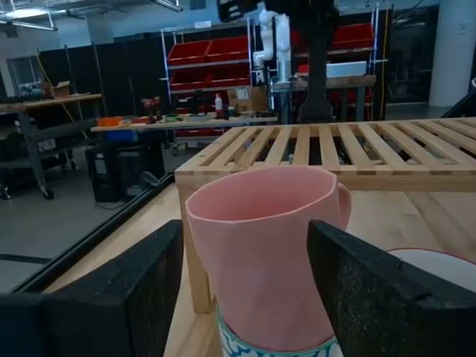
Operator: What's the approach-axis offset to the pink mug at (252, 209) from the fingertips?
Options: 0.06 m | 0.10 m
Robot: 0.10 m
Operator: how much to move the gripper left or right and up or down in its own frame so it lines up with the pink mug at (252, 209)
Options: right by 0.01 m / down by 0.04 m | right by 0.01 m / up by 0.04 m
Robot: right by 0.01 m / down by 0.04 m
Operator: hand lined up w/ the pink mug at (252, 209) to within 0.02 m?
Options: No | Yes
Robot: No
